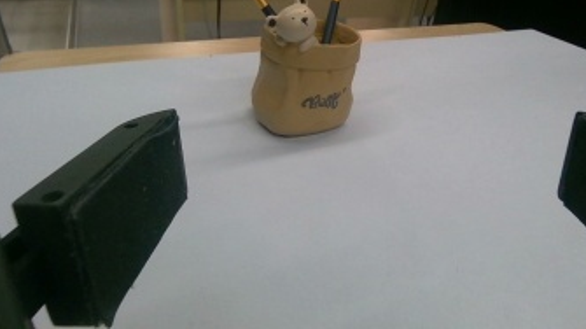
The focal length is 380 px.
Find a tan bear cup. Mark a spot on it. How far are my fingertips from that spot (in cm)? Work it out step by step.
Where the fingertips would meet: pixel (365, 125), depth: about 11.2 cm
Tan bear cup: pixel (303, 88), depth: about 28.1 cm
Ahead = object depth - fingertip depth = 28.1 - 11.2 = 16.9 cm
Right of the fingertips: about -3.1 cm
Down from the fingertips: about -2.5 cm
Straight-line distance = sqrt(ahead^2 + right^2 + down^2) = sqrt(16.9^2 + (-3.1)^2 + (-2.5)^2) = 17.4 cm
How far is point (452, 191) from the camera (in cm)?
27.4
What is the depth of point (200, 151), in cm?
27.6
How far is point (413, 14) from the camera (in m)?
2.01
